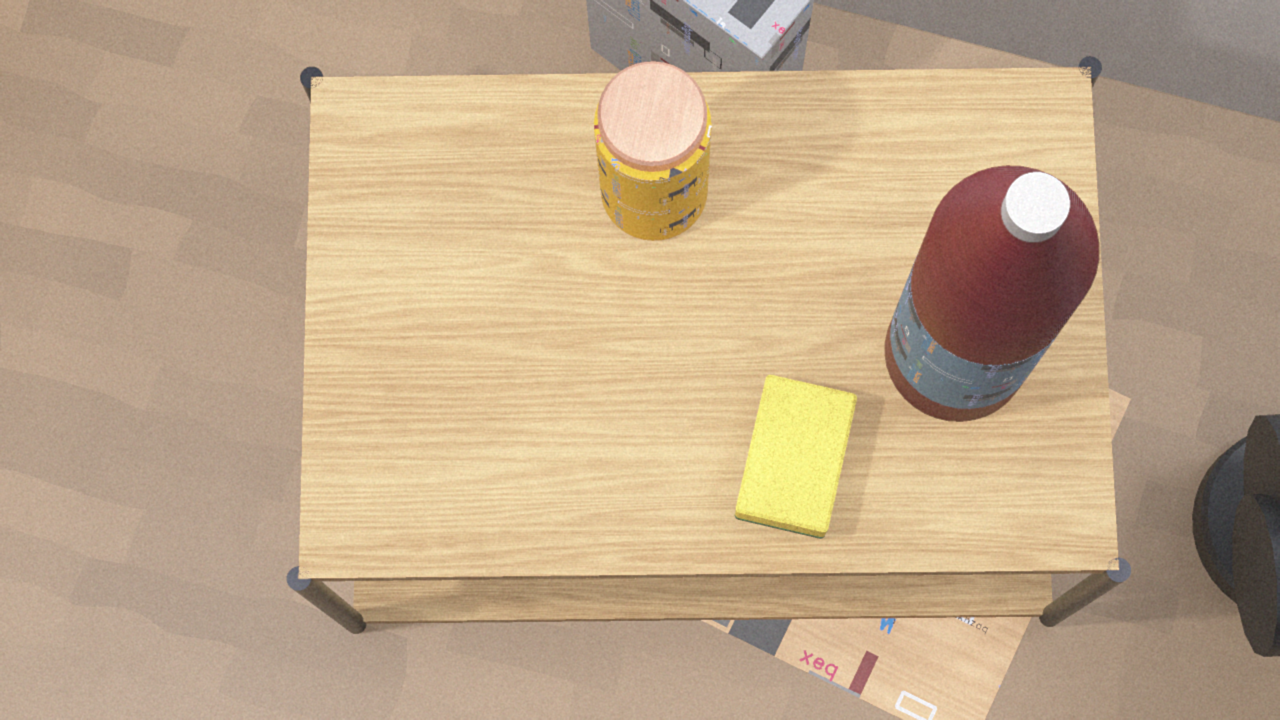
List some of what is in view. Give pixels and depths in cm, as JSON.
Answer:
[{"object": "jar", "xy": [653, 150], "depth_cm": 123.9}, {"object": "sponge", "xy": [795, 456], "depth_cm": 132.1}]

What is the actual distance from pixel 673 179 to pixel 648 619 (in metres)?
0.422

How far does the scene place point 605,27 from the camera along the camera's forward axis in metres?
1.608

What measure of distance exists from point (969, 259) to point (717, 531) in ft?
0.991

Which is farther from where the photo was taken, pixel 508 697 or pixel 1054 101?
pixel 508 697

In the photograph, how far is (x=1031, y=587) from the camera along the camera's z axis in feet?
5.144

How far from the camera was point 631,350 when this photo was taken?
1.368 metres

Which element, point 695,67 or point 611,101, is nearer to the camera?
point 611,101

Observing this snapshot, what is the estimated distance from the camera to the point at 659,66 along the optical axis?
1250 mm

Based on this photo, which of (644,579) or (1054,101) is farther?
(644,579)

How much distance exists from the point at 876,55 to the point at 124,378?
604mm

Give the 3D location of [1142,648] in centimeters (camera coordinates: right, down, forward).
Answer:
(35.3, 20.3, 157.3)

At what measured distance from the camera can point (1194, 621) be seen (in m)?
1.577

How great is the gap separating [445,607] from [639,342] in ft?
1.002

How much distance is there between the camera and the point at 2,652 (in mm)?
1583

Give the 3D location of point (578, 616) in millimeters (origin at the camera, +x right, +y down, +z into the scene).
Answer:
(-43, 180, 1568)

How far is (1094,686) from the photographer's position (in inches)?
61.71

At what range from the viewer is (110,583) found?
5.227 feet
